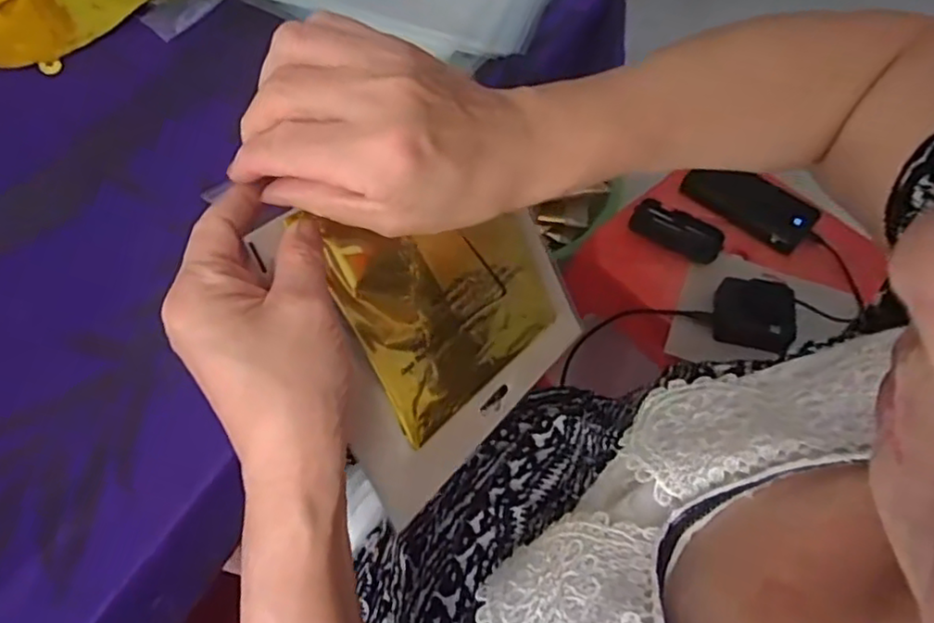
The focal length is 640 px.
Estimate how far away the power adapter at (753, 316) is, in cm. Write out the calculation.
Edges: (710, 316), (796, 316)
Actual span ~ 9.9 cm
Span in the image = 796 - 710 = 86 px
Depth = focal length * actual span / span in the image = 640 * 9.9 / 86 = 73.7 cm
